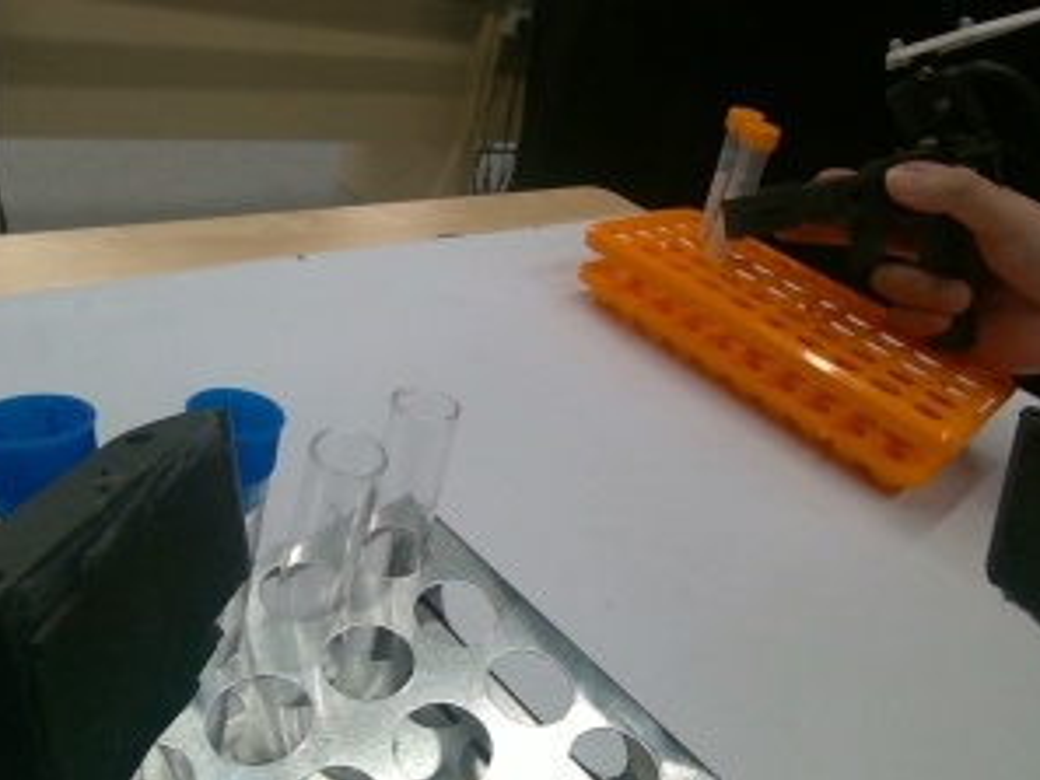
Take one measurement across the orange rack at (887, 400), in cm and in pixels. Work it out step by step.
Real size: about 23.4 cm
Edge pixels: (590, 235), (964, 441)
Apparent size = sqrt((964 - 590)^2 + (441 - 235)^2) = 427 px
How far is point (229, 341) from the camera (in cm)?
36.1
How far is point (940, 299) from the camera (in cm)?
41.8
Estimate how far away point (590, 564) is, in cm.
29.9
